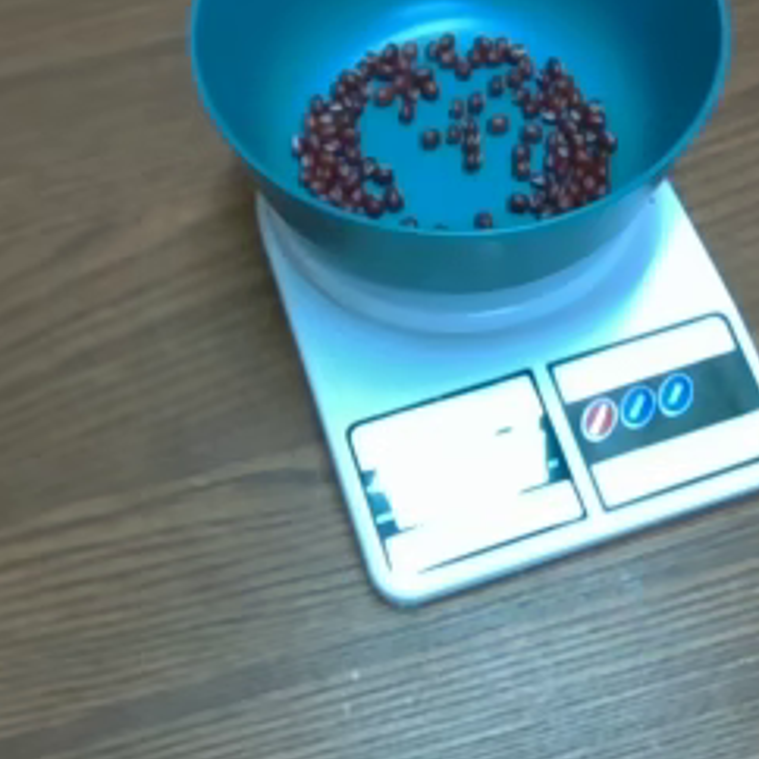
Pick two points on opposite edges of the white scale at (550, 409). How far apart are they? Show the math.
Physical size ≈ 15.0 cm
Edge pixels: (319, 409), (719, 281)
Size in pixels = sqrt((719 - 319)^2 + (409 - 281)^2) = 420 px
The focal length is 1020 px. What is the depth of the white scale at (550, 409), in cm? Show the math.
Distance from the camera = focal length * physical size / size in pixels = 1020 * 15.0 / 420 = 36.4 cm
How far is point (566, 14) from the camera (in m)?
0.381
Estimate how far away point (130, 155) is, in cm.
42.2
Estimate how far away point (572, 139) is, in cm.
36.8
